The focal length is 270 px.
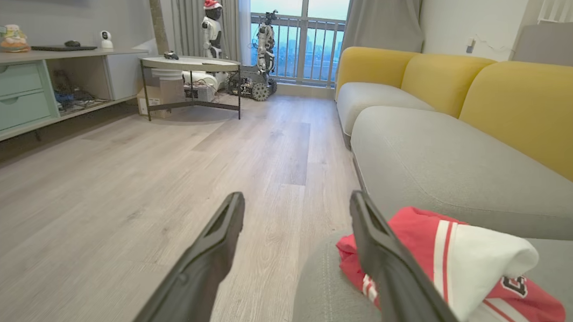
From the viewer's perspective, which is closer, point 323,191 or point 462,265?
point 462,265

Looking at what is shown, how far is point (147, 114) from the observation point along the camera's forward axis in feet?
7.563

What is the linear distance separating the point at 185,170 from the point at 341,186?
0.832 metres

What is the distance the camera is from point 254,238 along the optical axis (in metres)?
0.993

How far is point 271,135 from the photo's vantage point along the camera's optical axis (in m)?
2.068

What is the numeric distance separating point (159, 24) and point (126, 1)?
0.348 m

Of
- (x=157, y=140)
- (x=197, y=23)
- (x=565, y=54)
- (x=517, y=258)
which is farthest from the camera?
(x=197, y=23)

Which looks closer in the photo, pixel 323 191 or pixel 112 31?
pixel 323 191

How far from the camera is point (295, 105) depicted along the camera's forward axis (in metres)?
3.066

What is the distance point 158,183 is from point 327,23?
3.140m

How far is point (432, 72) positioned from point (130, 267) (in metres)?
2.137

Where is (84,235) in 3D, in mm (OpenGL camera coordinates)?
(-709, -261, -961)

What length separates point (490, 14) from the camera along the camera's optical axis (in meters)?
1.811

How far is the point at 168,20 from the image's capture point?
113.83 inches

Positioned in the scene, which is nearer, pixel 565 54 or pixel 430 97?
pixel 565 54

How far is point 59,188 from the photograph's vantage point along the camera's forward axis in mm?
1225

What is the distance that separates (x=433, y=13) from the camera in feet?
9.105

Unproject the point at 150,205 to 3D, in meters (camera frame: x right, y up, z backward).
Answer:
(-0.569, -0.186, -1.149)

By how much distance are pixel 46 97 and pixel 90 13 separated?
107.4 cm

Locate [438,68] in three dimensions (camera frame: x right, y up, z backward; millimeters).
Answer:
(1069, 651, -1838)

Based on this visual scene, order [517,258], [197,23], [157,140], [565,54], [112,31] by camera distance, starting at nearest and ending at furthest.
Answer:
[517,258], [565,54], [157,140], [112,31], [197,23]

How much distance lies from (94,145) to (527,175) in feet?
6.927

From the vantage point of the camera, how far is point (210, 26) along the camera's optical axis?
9.740 feet
